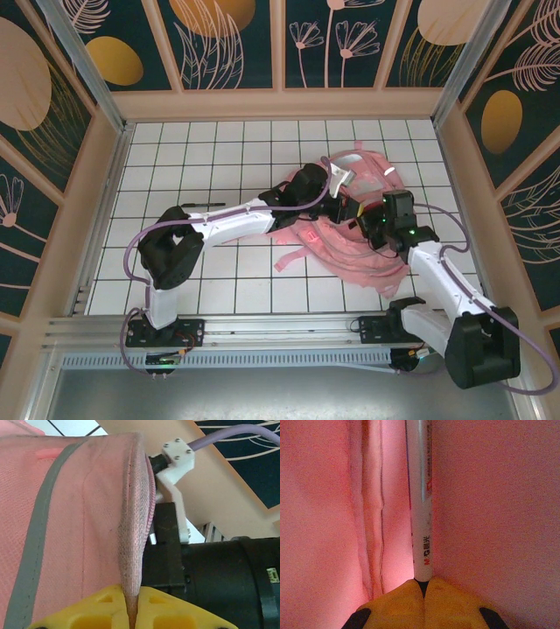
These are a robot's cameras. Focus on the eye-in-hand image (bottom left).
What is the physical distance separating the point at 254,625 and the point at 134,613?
0.073 meters

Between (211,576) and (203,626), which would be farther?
(211,576)

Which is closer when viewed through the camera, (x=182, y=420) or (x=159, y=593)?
(x=159, y=593)

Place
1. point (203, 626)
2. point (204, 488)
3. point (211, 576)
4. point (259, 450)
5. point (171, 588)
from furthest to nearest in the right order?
point (204, 488)
point (259, 450)
point (211, 576)
point (171, 588)
point (203, 626)

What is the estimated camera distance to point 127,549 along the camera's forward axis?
0.091m

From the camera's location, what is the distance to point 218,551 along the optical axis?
0.443 feet

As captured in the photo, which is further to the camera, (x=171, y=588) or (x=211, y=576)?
(x=211, y=576)

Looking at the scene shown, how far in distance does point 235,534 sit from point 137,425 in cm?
31.3

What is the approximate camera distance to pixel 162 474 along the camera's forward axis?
6.47 inches

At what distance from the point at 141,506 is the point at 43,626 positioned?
54 millimetres

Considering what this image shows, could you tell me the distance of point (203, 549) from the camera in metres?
0.137

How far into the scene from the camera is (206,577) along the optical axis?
0.125m

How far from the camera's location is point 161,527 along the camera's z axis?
0.391 ft

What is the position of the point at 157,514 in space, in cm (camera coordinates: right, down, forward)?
(0.8, -0.5, 12.3)

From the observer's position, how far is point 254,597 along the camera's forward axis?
0.121 meters

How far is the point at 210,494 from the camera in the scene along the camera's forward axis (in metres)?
0.534

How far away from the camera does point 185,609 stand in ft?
0.248

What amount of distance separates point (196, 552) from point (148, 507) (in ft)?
0.146

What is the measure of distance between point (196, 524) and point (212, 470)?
5.38 inches

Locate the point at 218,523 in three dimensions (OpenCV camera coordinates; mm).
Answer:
(169, -4, 572)

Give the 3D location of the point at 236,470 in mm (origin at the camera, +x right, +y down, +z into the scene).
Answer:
(180, -101, 487)

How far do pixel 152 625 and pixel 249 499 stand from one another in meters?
0.498

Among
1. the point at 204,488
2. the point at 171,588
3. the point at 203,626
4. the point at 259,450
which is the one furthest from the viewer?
the point at 204,488
